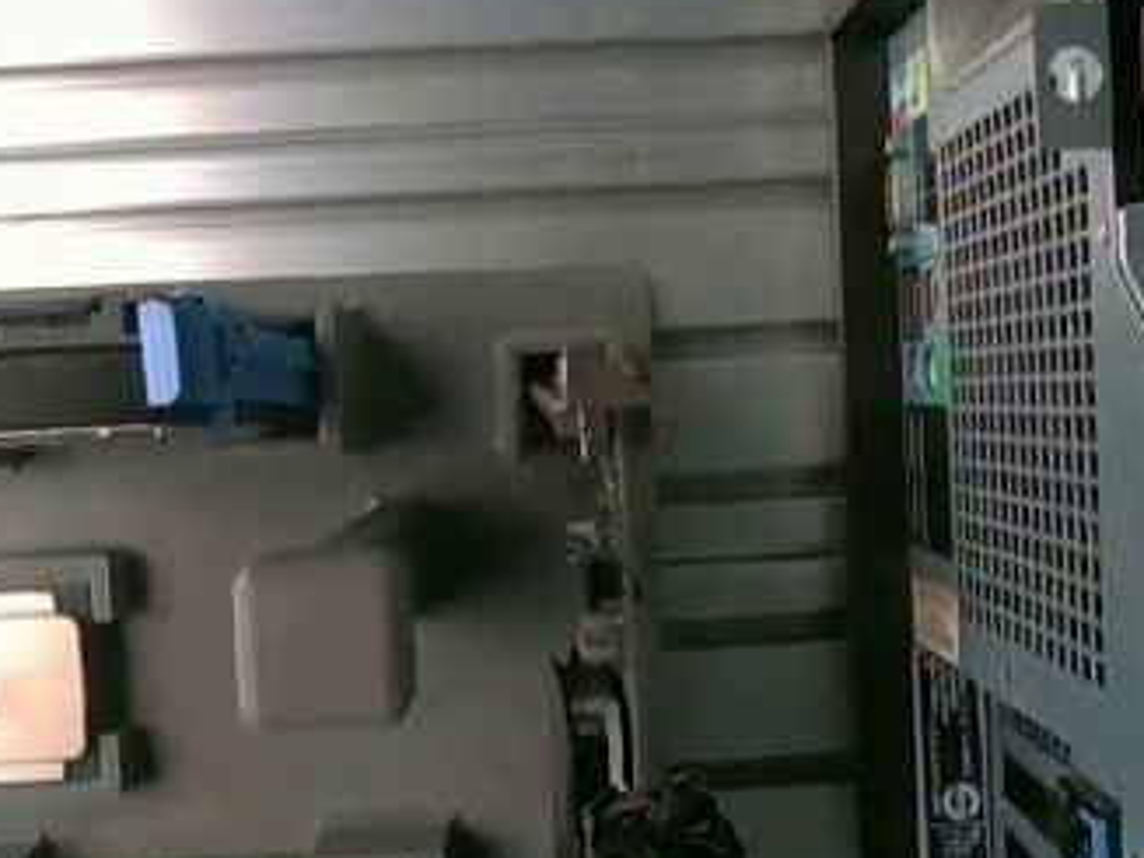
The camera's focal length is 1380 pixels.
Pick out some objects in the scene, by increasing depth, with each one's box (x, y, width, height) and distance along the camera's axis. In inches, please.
1. gray plastic block: [231, 508, 189, 224], 9.1 in
2. gray plastic block: [315, 305, 70, 150], 13.6 in

